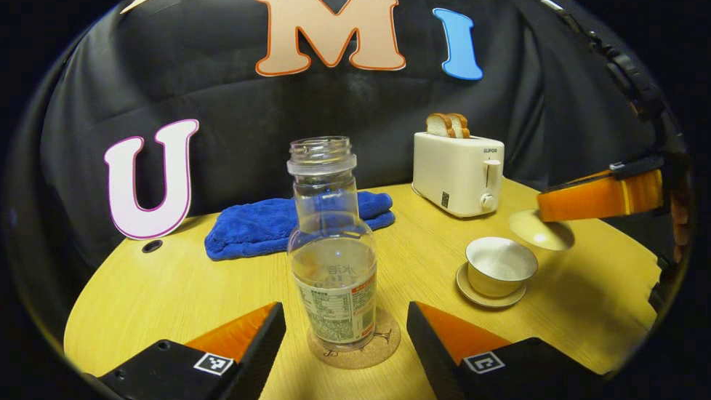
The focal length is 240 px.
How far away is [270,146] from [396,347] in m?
0.469

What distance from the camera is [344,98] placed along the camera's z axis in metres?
0.484

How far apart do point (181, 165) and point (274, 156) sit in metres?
0.211

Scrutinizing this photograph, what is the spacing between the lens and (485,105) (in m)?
0.548

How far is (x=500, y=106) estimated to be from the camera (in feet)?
1.804

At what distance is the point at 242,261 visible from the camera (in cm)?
30.3

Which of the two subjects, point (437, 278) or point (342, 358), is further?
point (437, 278)

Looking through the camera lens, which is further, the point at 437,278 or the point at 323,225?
the point at 437,278

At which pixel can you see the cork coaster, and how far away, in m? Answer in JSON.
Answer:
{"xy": [354, 347], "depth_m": 0.159}

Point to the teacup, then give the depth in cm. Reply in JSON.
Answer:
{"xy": [501, 265], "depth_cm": 21.6}

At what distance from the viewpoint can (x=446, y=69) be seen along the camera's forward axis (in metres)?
0.491

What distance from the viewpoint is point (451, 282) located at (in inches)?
9.67

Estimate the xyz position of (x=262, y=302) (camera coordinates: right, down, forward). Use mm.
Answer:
(-106, 133, 226)

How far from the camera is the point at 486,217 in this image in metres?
0.404

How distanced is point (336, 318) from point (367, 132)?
488mm

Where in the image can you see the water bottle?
(332, 249)

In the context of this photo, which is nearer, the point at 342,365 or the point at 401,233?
the point at 342,365

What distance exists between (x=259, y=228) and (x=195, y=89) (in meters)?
0.379

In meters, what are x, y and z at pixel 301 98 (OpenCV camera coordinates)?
(-0.114, -0.249, 0.447)

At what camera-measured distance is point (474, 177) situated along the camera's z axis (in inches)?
14.23
